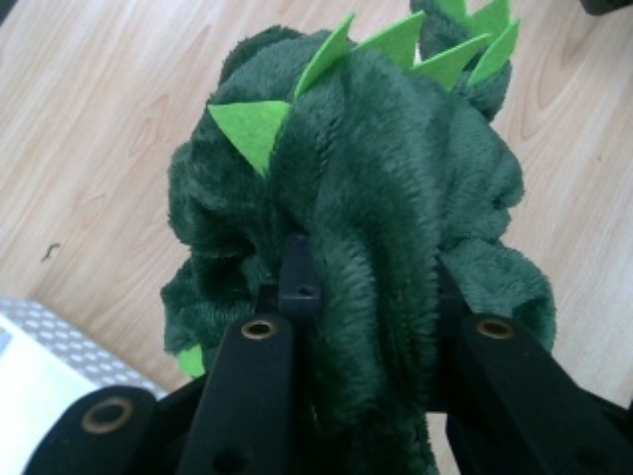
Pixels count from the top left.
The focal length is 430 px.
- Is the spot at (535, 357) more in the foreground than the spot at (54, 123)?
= Yep
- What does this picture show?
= A robot gripper with black jaws is holding a dark green fuzzy item with bright green spikes above a light wooden surface.
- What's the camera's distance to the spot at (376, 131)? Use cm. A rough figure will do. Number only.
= 8
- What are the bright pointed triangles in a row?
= Felt spikes
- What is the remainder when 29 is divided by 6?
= The remainder is 5.
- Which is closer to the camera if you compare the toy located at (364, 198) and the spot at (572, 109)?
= toy located at (364, 198)
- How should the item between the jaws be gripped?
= Gently, by a thick fold
